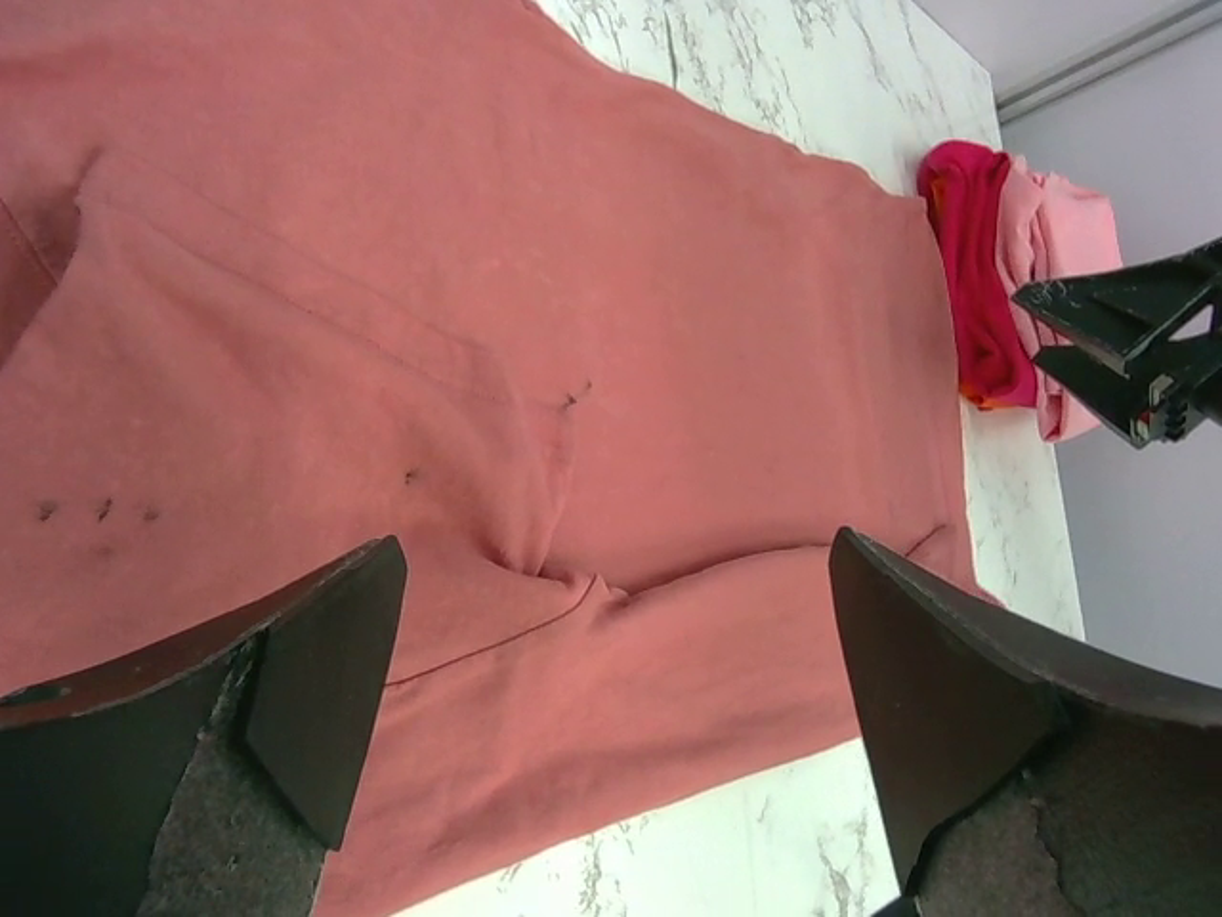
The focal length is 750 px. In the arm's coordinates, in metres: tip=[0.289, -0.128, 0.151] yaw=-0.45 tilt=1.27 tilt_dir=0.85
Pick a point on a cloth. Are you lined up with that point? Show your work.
Cloth: at (367, 268)
Where the gripper would land if lowered straight down: (347, 606)
Error right in the image ≈ -0.008 m (measured parallel to the ground, though from here the point appears right of the landing spot)
Error up in the image ≈ 0.120 m
Image right, in the arm's axes = (cos(yaw), sin(yaw)) = (cos(-0.45), sin(-0.45)) = (0.900, -0.435)
Image up, in the arm's axes = (-sin(yaw), cos(yaw)) = (0.435, 0.900)
Move = error right · image right + error up · image up = -0.008 · (0.900, -0.435) + 0.120 · (0.435, 0.900) = (0.045, 0.111) m
Target = tip + move = (0.289, -0.128) + (0.045, 0.111) = (0.334, -0.017) m
Length of the move = √(0.045² + 0.111²) = 0.120 m
Lined up (within 0.02 m)? 0.120 ≥ 0.02, so no
